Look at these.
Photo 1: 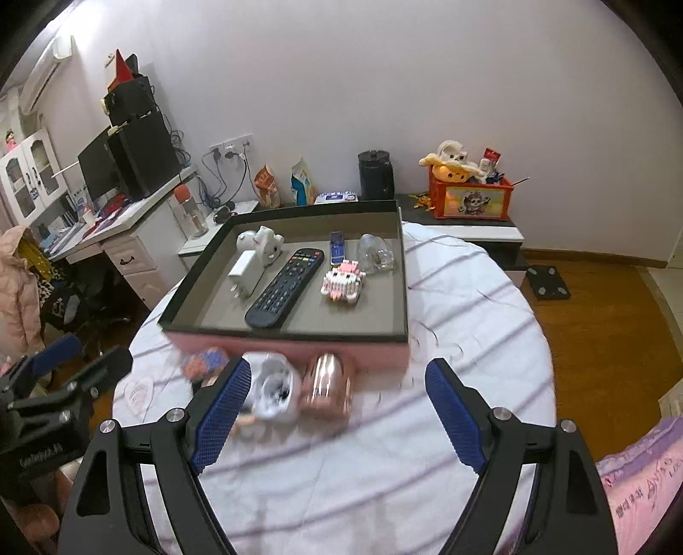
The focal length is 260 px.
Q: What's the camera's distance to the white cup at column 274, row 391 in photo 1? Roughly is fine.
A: Around 217 mm.
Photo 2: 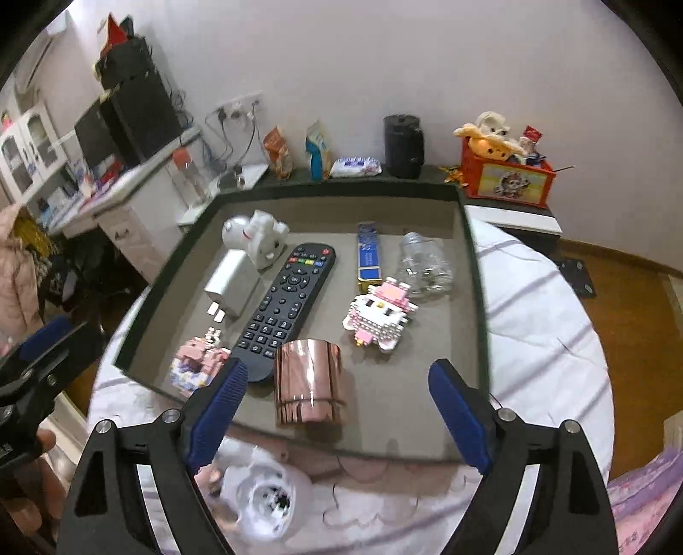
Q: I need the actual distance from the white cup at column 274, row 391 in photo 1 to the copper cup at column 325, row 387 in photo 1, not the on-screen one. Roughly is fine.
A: Around 48 mm, point to point.
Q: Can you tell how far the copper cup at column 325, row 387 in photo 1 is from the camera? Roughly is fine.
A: Approximately 207 mm.
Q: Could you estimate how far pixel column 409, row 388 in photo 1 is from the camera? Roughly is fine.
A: That's 228 mm.
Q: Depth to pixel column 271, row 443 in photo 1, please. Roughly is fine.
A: Roughly 208 mm.
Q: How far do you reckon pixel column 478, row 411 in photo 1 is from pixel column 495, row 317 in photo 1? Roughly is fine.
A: ~230 mm
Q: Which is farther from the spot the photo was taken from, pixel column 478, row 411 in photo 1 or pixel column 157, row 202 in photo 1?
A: Probably pixel column 157, row 202 in photo 1.
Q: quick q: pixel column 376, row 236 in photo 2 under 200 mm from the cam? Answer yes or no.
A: No
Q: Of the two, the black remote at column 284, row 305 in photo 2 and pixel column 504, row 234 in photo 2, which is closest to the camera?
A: The black remote at column 284, row 305 in photo 2 is the nearer one.
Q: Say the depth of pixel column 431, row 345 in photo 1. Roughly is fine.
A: The depth is 254 mm.
